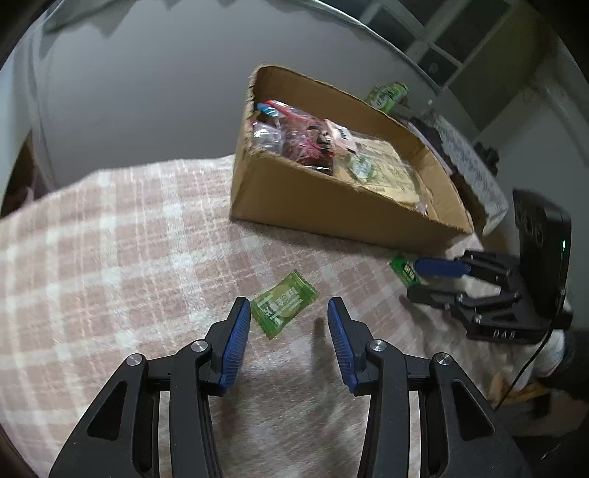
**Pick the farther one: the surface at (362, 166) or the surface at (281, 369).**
surface at (362, 166)

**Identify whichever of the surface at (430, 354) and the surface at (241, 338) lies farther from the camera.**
surface at (430, 354)

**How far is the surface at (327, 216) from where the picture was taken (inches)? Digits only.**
6.1

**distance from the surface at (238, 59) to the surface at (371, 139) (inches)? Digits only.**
18.1

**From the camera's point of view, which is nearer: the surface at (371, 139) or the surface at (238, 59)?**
surface at (371, 139)

